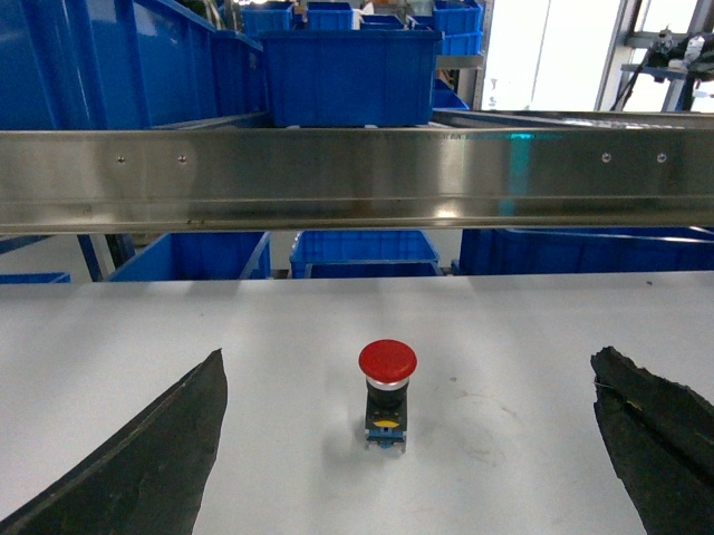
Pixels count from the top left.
1. How much more forward travel do the fingers need to be level with the red button at pixel (x=386, y=392)?
138 millimetres forward.
